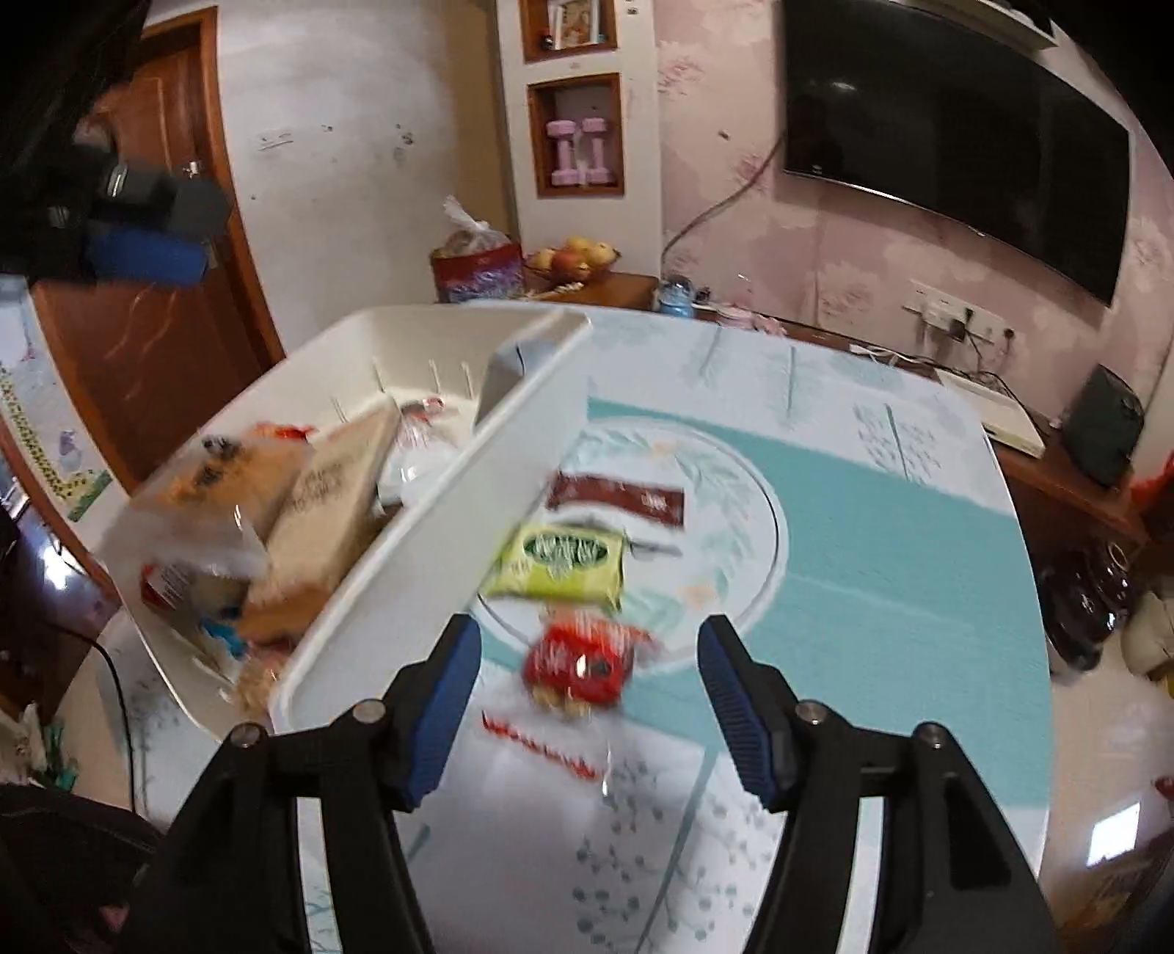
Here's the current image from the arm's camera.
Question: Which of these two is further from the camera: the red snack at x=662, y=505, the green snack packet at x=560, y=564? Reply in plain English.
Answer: Of the pair the red snack at x=662, y=505 and the green snack packet at x=560, y=564, the one farther out is the red snack.

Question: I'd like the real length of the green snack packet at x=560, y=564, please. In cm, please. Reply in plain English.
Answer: Based on the photo, the length of the green snack packet at x=560, y=564 is estimated at 6.5 centimetres.

